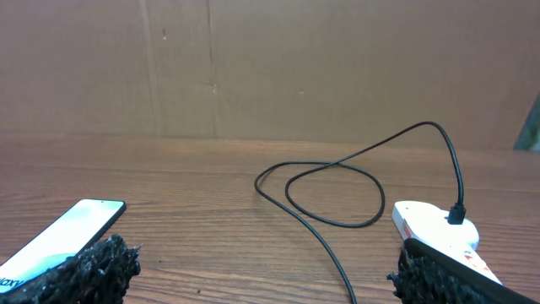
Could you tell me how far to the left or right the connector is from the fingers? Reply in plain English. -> My estimate is 203 mm right.
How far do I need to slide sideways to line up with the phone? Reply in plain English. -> 253 mm left to line up with the phone.
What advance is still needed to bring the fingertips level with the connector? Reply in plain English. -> 167 mm from the fingertips.
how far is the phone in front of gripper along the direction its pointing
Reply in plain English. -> Approx. 214 mm.
